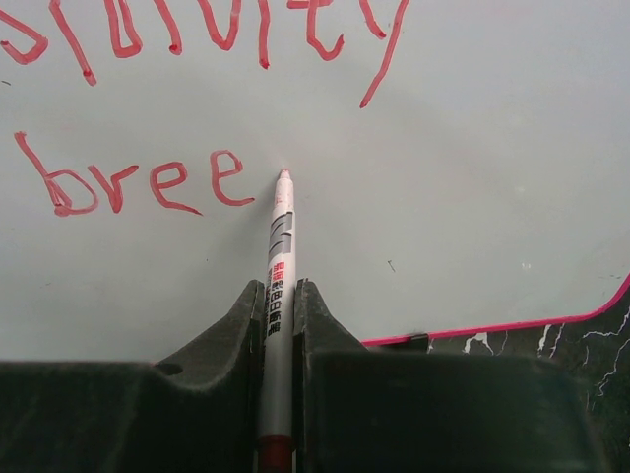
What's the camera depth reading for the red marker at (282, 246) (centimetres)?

Roughly 14.5 centimeters

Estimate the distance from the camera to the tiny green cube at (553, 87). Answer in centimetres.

No tiny green cube visible

